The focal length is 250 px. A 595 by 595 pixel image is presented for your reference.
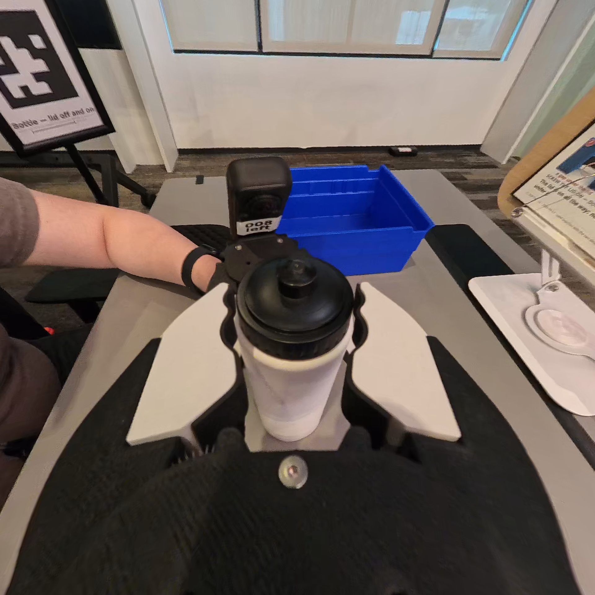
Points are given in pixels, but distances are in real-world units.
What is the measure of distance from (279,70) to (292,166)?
2.497 ft

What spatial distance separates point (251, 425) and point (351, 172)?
1.570ft

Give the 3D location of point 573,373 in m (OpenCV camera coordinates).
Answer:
(0.359, 0.099, 0.325)

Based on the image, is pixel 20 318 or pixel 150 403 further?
pixel 20 318

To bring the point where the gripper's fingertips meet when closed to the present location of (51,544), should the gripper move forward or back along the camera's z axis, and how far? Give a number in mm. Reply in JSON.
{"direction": "back", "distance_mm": 102}

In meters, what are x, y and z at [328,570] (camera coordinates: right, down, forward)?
(0.005, 0.042, 0.039)

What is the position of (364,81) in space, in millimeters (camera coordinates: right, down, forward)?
(623, -2020, 2330)

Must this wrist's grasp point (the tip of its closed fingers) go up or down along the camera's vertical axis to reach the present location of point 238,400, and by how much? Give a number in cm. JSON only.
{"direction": "down", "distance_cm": 3.6}

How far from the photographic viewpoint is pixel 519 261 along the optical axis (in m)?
0.47

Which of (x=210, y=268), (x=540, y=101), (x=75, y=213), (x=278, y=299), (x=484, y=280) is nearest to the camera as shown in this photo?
(x=278, y=299)

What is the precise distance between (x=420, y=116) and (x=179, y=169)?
249.8cm

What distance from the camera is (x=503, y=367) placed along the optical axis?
0.33m

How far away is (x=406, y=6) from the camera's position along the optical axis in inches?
80.89

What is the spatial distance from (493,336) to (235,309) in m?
0.40

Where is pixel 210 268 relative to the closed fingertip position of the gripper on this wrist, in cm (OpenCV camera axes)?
(-11.0, -3.1, 17.5)

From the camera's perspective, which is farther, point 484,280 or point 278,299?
point 484,280

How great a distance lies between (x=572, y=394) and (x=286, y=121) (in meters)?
2.90

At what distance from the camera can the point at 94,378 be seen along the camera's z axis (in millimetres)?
312

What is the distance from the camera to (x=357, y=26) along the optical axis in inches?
82.65

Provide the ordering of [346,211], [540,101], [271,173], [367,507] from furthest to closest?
[540,101]
[346,211]
[271,173]
[367,507]

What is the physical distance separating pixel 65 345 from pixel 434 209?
0.83 m

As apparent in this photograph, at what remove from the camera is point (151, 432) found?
0.199 feet

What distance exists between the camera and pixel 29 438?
0.32 m

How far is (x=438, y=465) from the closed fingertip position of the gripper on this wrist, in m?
0.11

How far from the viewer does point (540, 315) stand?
1.225 ft

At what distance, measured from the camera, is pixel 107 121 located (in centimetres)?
72.7

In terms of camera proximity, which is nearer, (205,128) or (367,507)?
(367,507)
